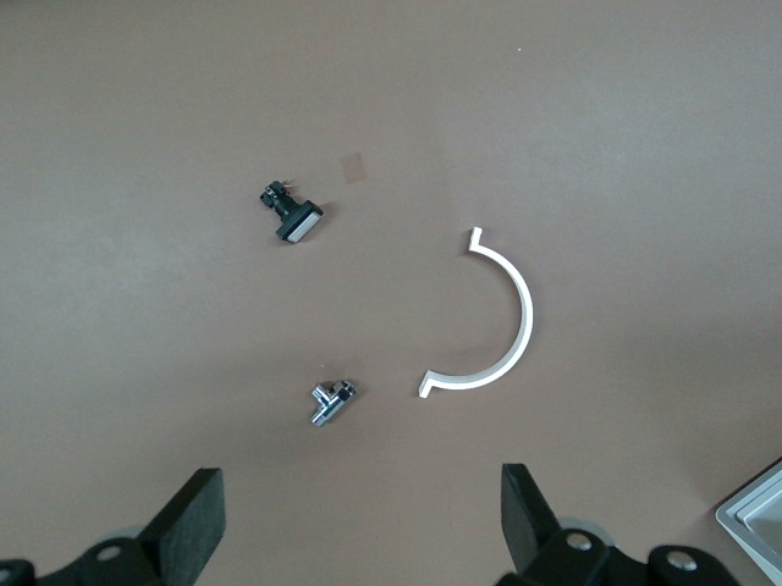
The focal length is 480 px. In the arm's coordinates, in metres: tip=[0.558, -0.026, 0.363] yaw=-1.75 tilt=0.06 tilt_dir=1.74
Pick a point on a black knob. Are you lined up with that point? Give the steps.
Black knob: pixel (291, 215)
Going straight down, the gripper lands at: (404, 318)
Offset right in the picture ≈ -0.118 m
Offset up in the picture ≈ 0.115 m
Picture right, in the arm's axes = (cos(yaw), sin(yaw)) = (cos(-1.75), sin(-1.75)) = (-0.178, -0.984)
Picture up, in the arm's axes = (-sin(yaw), cos(yaw)) = (0.984, -0.178)
Move = offset right × picture right + offset up × picture up = -0.118 × (-0.178, -0.984) + 0.115 × (0.984, -0.178) = (0.134, 0.096) m
Target = tip + move = (0.558, -0.026) + (0.134, 0.096) = (0.692, 0.070) m
Distance to move = √(0.134² + 0.096²) = 0.165 m
Lined up (within 0.02 m)? 0.165 ≥ 0.02, so no
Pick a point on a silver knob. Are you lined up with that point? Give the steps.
Silver knob: pixel (332, 401)
Going straight down, the gripper lands at: (404, 318)
Offset right in the picture ≈ -0.080 m
Offset up in the picture ≈ -0.090 m
Picture right, in the arm's axes = (cos(yaw), sin(yaw)) = (cos(-1.75), sin(-1.75)) = (-0.178, -0.984)
Picture up, in the arm's axes = (-sin(yaw), cos(yaw)) = (0.984, -0.178)
Move = offset right × picture right + offset up × picture up = -0.080 × (-0.178, -0.984) + (-0.090) × (0.984, -0.178) = (-0.074, 0.095) m
Target = tip + move = (0.558, -0.026) + (-0.074, 0.095) = (0.484, 0.069) m
Distance to move = √((-0.074)² + 0.095²) = 0.120 m
Lined up (within 0.02 m)? 0.120 ≥ 0.02, so no
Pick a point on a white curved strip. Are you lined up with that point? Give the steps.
White curved strip: pixel (527, 316)
Going straight down, the gripper lands at: (404, 318)
Offset right in the picture ≈ 0.131 m
Offset up in the picture ≈ 0.003 m
Picture right, in the arm's axes = (cos(yaw), sin(yaw)) = (cos(-1.75), sin(-1.75)) = (-0.178, -0.984)
Picture up, in the arm's axes = (-sin(yaw), cos(yaw)) = (0.984, -0.178)
Move = offset right × picture right + offset up × picture up = 0.131 × (-0.178, -0.984) + 0.003 × (0.984, -0.178) = (-0.020, -0.129) m
Target = tip + move = (0.558, -0.026) + (-0.020, -0.129) = (0.538, -0.155) m
Distance to move = √((-0.020)² + (-0.129)²) = 0.131 m
Lined up (within 0.02 m)? 0.131 ≥ 0.02, so no
